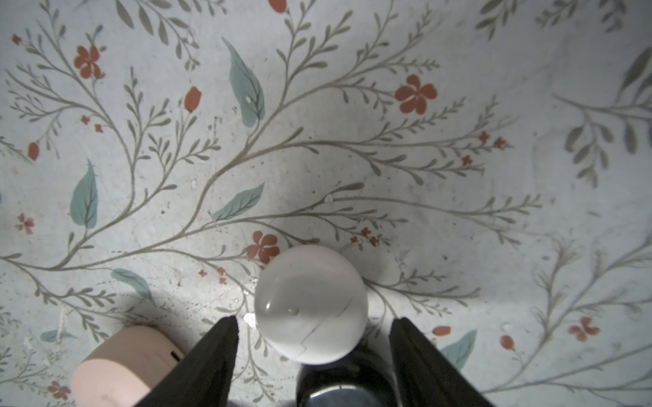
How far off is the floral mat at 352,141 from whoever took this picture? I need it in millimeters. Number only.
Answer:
98
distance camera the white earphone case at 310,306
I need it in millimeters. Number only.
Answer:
94
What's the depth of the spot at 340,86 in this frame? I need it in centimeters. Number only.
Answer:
9.4
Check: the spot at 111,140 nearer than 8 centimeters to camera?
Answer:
no
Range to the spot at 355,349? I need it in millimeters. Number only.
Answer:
111
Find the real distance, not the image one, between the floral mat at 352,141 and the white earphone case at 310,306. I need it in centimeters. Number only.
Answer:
6.7
